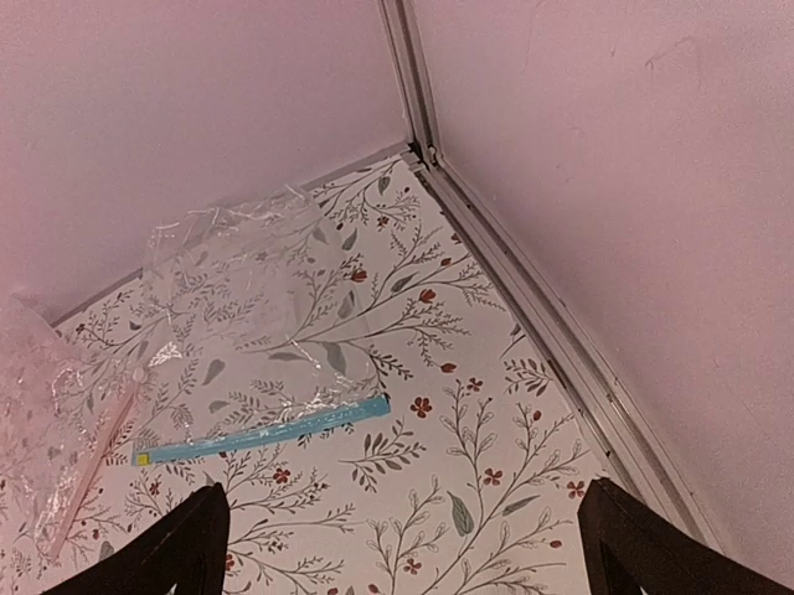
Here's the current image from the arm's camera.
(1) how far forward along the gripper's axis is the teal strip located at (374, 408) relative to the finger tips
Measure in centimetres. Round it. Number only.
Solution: 20
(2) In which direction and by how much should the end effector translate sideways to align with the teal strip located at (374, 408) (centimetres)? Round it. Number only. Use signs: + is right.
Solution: -2
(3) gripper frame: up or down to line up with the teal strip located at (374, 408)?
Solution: down
